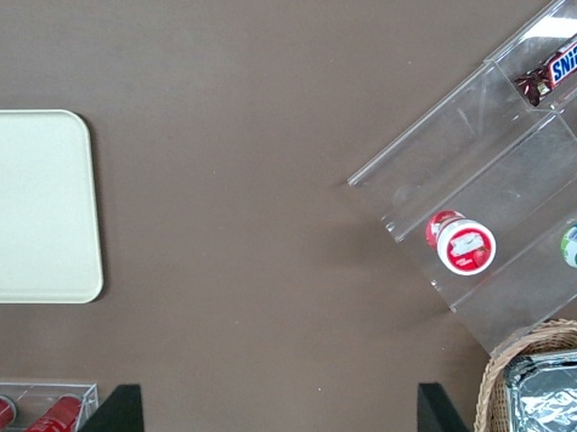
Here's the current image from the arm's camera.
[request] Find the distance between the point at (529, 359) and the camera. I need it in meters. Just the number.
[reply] 0.548
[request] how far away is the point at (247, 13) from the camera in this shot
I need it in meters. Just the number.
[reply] 0.569
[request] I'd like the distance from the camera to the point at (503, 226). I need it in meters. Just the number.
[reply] 0.591
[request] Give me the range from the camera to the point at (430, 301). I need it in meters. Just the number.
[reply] 0.620
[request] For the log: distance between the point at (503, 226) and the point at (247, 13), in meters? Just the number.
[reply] 0.403
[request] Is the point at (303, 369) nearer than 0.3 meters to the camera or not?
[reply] no
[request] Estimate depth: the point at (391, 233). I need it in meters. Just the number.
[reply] 0.602
